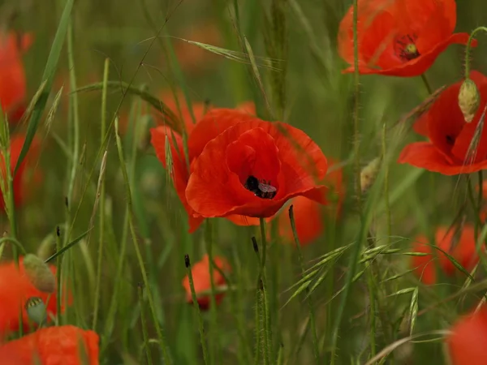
- camera depth of the green seed pod seen at (468, 100) (meters): 0.555
- foreground pick, the surface at (6, 66) vs the green stem seen at (101, 202): green stem seen at (101, 202)
- the surface at (207, 183) z distance from camera (meters): 0.560
- depth of the surface at (291, 159) (meters): 0.580
- lens-to-narrow green leaf seen at (142, 95) distance (meters): 0.588
